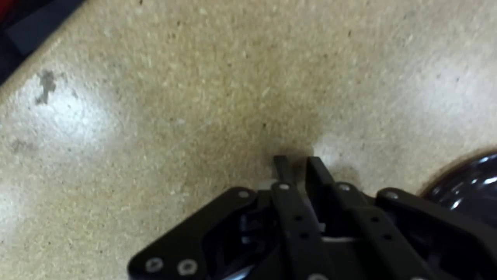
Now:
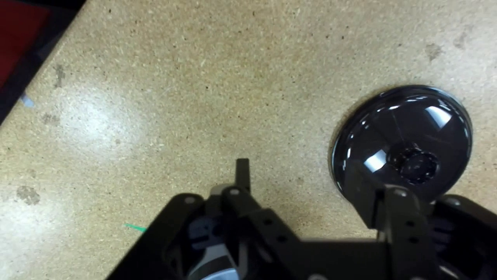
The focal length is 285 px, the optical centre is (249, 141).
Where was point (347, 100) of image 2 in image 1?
[442, 158]
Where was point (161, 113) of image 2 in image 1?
[194, 153]
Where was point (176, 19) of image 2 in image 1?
[239, 27]
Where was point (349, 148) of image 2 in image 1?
hidden
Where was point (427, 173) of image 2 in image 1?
out of view
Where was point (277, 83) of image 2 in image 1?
[360, 128]
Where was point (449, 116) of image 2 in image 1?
out of view
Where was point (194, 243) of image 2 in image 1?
on the gripper
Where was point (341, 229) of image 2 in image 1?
out of view
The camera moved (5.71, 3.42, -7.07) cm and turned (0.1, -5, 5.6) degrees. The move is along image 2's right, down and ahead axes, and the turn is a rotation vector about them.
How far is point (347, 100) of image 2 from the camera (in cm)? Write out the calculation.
In image 1: (442, 158)
Lens distortion: small
With the camera's turn undone = (442, 158) rotated by (-0.1, 5, -5.6) degrees = (481, 138)
Shift in x = 481 - 347 = 134 px
Pixels from centre = 481 - 249 = 232 px
Depth = (focal length × move right - pixels from centre × move ahead) / shift = (285 × 5.71 - 232 × (-7.07)) / 134 = (1627.35 - (-1640.24)) / 134 = 3267.59 / 134 = 24.4 cm
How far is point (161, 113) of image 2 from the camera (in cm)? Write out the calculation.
In image 1: (194, 153)
Lens distortion: small
With the camera's turn undone = (194, 153) rotated by (-0.1, 5, -5.6) degrees = (221, 157)
Shift in x = 221 - 161 = 60 px
Pixels from centre = 221 - 249 = -28 px
Depth = (focal length × move right - pixels from centre × move ahead) / shift = (285 × 5.71 - (-28) × (-7.07)) / 60 = (1627.35 - 197.96) / 60 = 1429.39 / 60 = 23.8 cm
